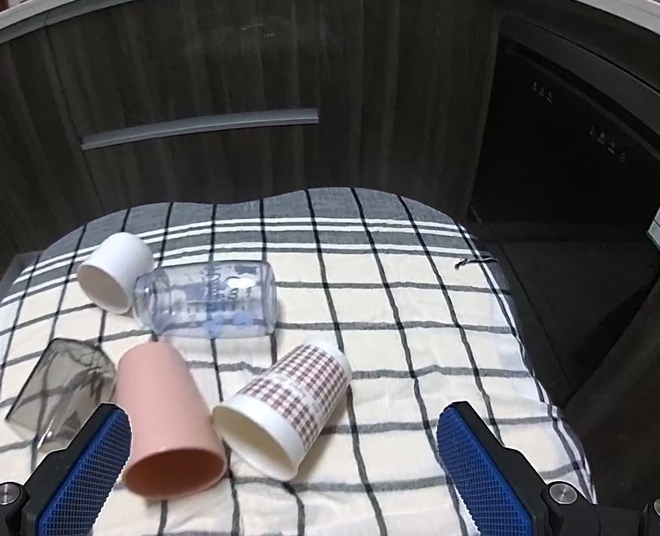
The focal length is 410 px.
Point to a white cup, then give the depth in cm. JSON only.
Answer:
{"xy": [114, 270], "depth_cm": 35.6}

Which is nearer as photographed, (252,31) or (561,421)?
(561,421)

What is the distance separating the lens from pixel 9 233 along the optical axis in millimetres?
1015

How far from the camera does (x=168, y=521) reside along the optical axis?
0.24 metres

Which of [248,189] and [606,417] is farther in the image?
[248,189]

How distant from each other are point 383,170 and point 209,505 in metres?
0.93

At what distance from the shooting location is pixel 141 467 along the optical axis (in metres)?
0.24

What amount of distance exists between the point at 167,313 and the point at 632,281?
0.60 meters

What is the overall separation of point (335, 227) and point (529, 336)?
545mm

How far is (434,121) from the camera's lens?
0.95 meters

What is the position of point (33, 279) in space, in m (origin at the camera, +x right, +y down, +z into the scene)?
(-0.378, 0.009, 0.430)

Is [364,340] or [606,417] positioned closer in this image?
[364,340]

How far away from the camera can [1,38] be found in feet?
2.05

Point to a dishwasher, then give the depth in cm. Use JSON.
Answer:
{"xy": [584, 182], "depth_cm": 58.3}

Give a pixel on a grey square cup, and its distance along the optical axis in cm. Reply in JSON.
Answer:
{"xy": [63, 393], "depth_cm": 26.9}

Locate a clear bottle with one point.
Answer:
(210,296)

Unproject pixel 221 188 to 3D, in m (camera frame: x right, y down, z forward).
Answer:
(-0.279, -0.210, 1.034)

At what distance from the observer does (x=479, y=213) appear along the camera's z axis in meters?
1.04

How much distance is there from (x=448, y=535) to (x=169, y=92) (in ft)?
3.14

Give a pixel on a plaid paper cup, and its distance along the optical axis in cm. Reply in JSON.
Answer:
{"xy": [286, 409], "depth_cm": 25.5}

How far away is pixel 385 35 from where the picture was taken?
2.631 feet

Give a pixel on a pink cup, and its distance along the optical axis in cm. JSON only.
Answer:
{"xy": [167, 423], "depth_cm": 23.8}

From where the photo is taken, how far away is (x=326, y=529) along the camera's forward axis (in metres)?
0.25
